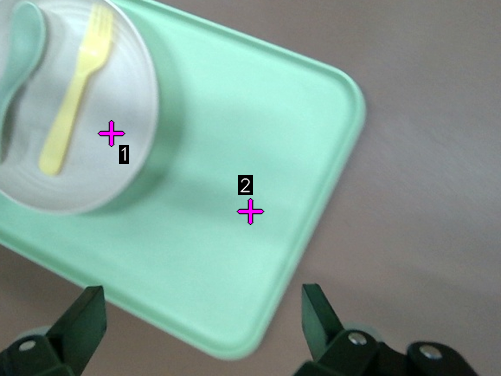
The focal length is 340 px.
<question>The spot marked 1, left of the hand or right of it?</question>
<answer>left</answer>
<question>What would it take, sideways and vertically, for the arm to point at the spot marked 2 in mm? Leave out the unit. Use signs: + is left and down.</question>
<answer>-33, -9</answer>
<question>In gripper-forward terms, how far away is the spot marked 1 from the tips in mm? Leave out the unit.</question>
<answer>143</answer>
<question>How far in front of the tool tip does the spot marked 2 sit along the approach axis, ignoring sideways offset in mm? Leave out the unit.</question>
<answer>124</answer>
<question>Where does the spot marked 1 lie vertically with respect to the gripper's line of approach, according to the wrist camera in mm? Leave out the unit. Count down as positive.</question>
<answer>-75</answer>
